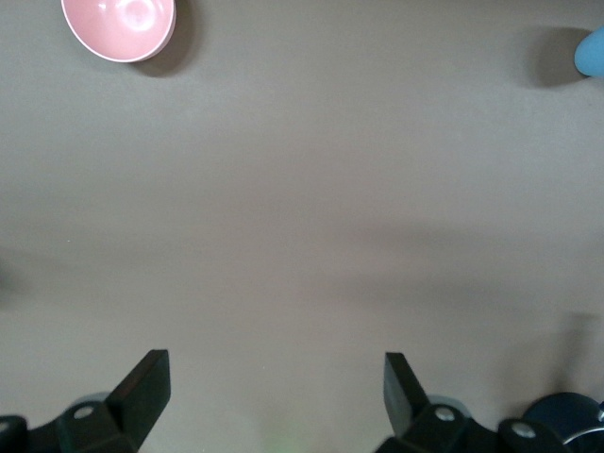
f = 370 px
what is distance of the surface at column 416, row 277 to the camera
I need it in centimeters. About 57.8 cm.
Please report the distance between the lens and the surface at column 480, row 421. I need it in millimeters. About 645 mm.
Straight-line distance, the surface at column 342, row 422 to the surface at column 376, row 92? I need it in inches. About 21.8 in.
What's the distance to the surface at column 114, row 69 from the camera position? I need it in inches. About 19.9 in.
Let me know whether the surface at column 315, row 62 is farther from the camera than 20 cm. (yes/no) Yes.
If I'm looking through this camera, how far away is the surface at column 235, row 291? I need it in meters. About 0.584 m.
